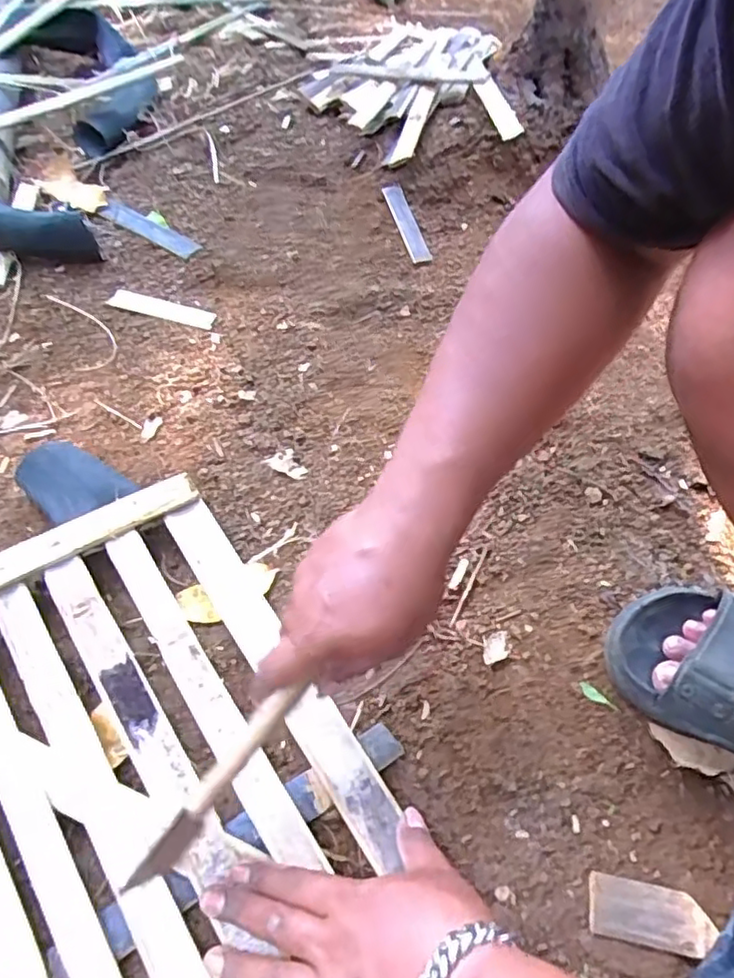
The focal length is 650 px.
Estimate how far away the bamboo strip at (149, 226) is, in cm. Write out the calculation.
Endpoints: (105, 207), (195, 253)
Real size ≈ 12.7 cm
Apparent size = √((195 - 105)² + (253 - 207)²) = 101 px
Distance from the camera = focal length · real size / apparent size = 650 · 12.7 / 101 = 81.7 cm
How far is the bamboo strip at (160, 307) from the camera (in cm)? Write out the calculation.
Endpoints: (110, 297), (214, 322)
Real size ≈ 12.0 cm
Apparent size = √((214 - 110)² + (322 - 297)²) = 107 px
Distance from the camera = focal length · real size / apparent size = 650 · 12.0 / 107 = 72.9 cm
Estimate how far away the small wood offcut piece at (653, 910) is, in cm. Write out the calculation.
Endpoints: (588, 901), (719, 933)
Real size ≈ 8.7 cm
Apparent size = √((719 - 588)² + (933 - 901)²) = 135 px
Distance from the camera = focal length · real size / apparent size = 650 · 8.7 / 135 = 41.9 cm
